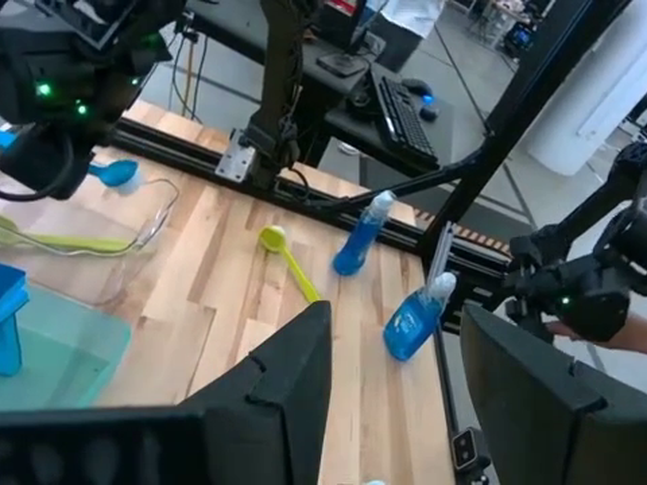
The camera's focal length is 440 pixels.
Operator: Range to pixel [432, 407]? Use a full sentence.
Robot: Measured from the camera, pixel [432, 407] is 63.6 cm away.
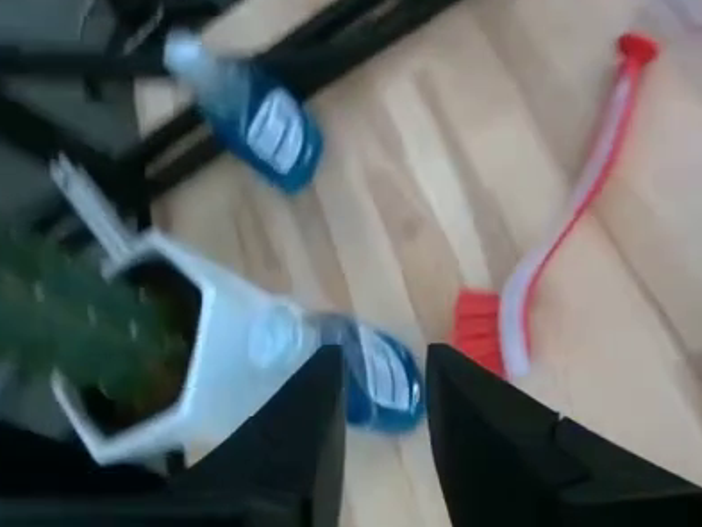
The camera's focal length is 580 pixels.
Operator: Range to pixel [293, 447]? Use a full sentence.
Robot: Measured from the camera, pixel [293, 447] is 6.6 cm away.
